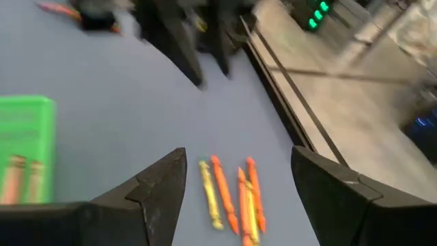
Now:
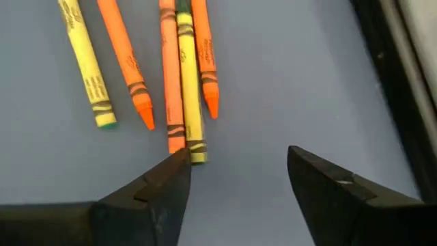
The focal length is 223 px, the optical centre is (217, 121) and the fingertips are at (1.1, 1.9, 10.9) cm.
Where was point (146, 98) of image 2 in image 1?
[234, 218]
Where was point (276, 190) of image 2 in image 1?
out of view
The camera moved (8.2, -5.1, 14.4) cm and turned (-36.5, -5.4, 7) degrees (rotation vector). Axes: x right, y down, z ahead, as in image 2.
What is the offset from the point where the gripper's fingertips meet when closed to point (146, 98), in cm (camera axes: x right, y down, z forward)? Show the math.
In image 1: (234, 218)
Lens distortion: small
Without the rotation = (234, 218) rotated by (36.5, 5.4, -7) degrees = (257, 66)
Parallax in x = 257 - 146 = 111 px
Pixels from centre = 257 - 217 = 40 px
Depth = (focal length × move right - pixels from centre × move ahead) / parallax = (223 × 8.2 - 40 × 14.4) / 111 = (1828.6 - 576) / 111 = 1252.6 / 111 = 11.3 cm
Right of the camera = (x - centre x) × depth / focal length = (146 - 217) × 11.3 / 223 = -3.6 cm
Down from the camera = (y - centre y) × depth / focal length = (98 - 121) × 11.3 / 223 = -1.2 cm
Offset = (right, down, depth) - fingertips = (-3.6, -1.2, 11.3) - (1.1, 1.9, 10.9) = (-4.7, -3.1, 0.4) cm
Between the fingers? no
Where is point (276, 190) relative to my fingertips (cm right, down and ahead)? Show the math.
In image 1: out of view, so can't triangulate
Depth by eye ≈ 12.6 cm
Right of the camera = (x - centre x) × depth / focal length = (276 - 217) × 12.6 / 223 = 3.3 cm
Down from the camera = (y - centre y) × depth / focal length = (190 - 121) × 12.6 / 223 = 3.9 cm
Offset = (right, down, depth) - fingertips = (3.3, 3.9, 12.6) - (1.1, 1.9, 10.9) = (2.2, 2.0, 1.7) cm
Between the fingers? no
